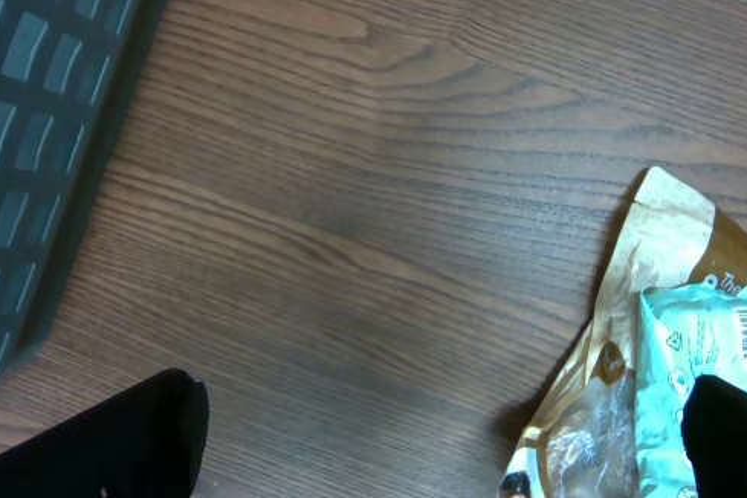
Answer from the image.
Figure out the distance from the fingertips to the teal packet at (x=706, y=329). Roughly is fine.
194 millimetres
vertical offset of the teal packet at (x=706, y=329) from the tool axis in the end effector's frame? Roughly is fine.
77 millimetres down
